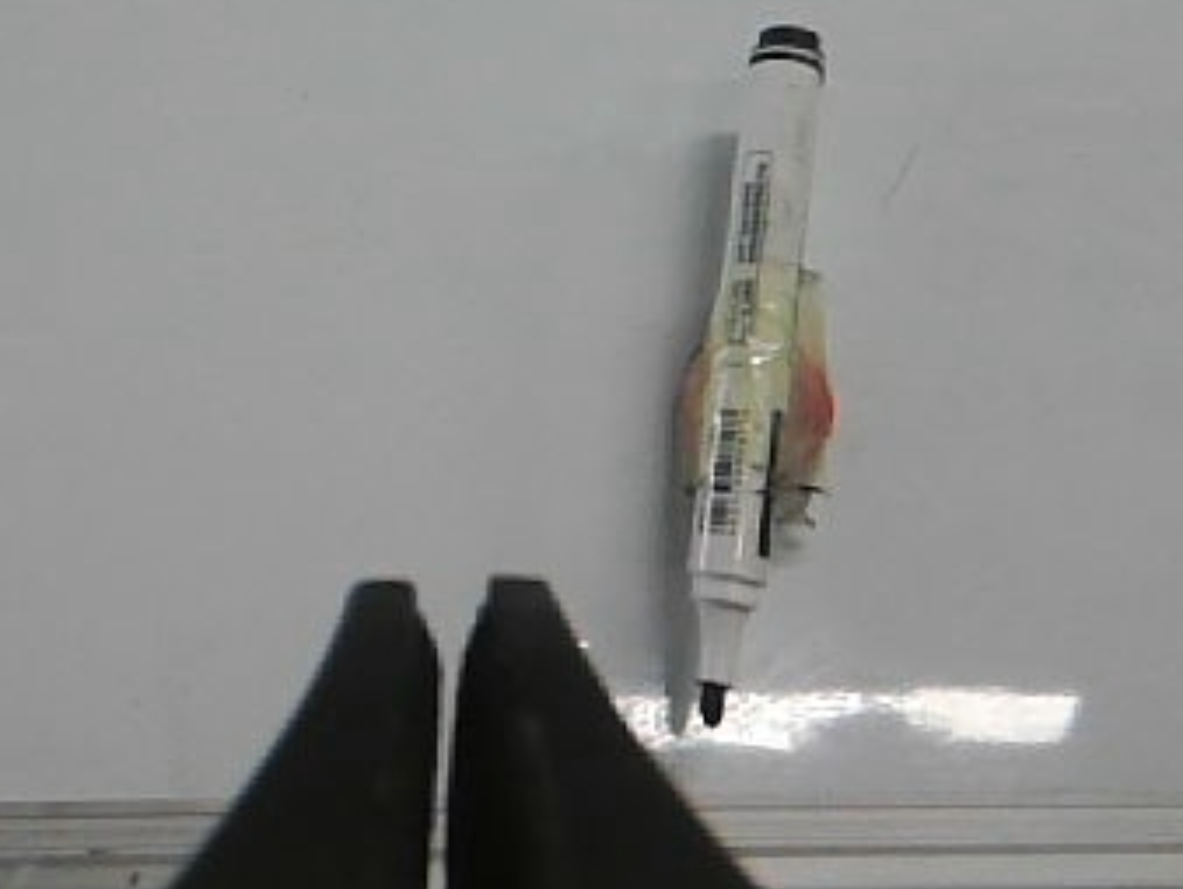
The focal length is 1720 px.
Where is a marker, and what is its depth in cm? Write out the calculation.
Position in the image: (764, 407)
Opposite edges: (757, 601), (768, 30)
Apparent size = √((768 - 757)² + (601 - 30)²) = 571 px
Physical size ≈ 11.3 cm
Depth = focal length · physical size / apparent size = 1720 · 11.3 / 571 = 34.0 cm
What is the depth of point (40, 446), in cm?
34.4
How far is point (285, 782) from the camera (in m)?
0.087
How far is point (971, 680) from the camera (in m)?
0.336
